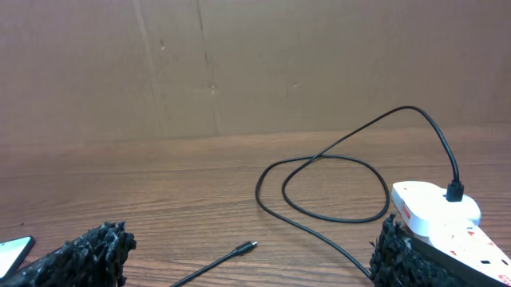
Suppose someone pokes the connector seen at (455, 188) so it slides right in the picture; does it go away from the centre or toward the centre of the frame?
A) toward the centre
B) away from the centre
=> B
Would pushing the connector to the left, as seen from the camera, move it toward the phone?
A) yes
B) no
=> A
Once the picture is rotated 180 degrees, which would have the smaller top-origin y pixel value, the phone or the connector?
A) the connector
B) the phone
=> B
To shove the phone toward the middle of the image, which side of it do you press on, left or right?
A) right
B) left
=> B
